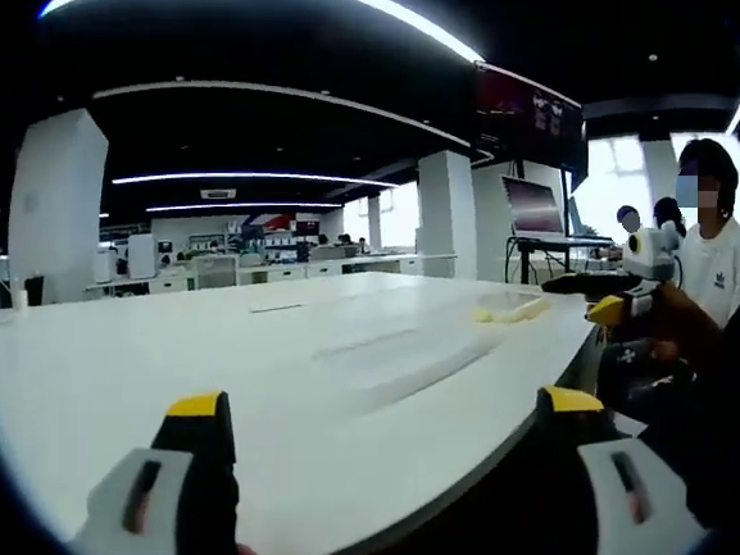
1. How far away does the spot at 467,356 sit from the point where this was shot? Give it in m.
0.299 m.
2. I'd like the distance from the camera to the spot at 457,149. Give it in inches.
173.2 in.
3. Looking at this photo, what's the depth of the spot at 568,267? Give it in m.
1.370 m.
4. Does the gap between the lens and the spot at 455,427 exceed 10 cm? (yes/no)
Yes.
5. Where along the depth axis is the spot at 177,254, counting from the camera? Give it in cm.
509.9 cm.
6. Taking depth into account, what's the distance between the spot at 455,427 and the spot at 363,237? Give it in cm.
575.7 cm.
